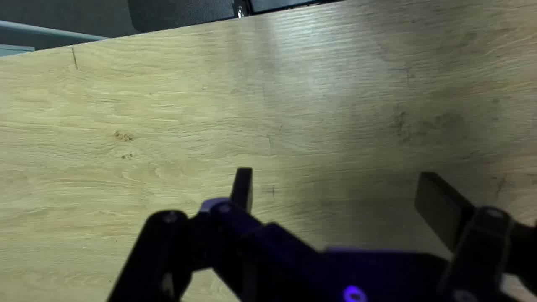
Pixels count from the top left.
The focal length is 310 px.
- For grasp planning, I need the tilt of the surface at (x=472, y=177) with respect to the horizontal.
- 0 degrees.
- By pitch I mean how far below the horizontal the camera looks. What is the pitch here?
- 72 degrees.
